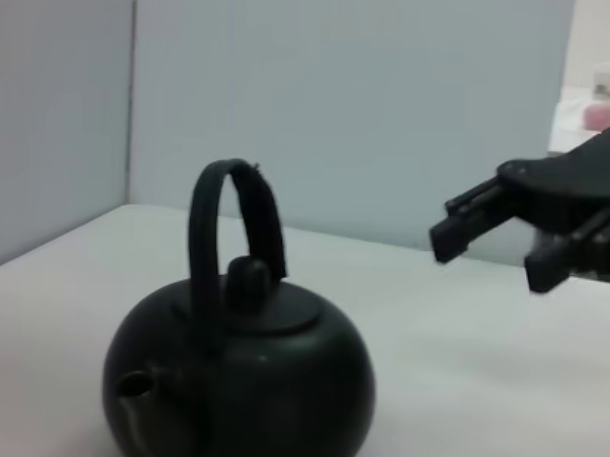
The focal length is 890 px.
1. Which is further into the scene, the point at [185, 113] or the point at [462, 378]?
point at [185, 113]
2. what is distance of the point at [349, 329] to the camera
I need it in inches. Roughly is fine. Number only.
17
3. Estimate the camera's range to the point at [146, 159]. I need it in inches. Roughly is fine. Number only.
35
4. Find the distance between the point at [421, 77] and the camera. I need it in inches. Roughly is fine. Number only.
32
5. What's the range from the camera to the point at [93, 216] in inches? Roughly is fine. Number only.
33
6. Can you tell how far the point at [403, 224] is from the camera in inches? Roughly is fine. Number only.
33
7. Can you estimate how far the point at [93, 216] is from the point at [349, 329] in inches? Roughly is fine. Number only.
18
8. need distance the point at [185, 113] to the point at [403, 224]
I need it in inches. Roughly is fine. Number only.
9
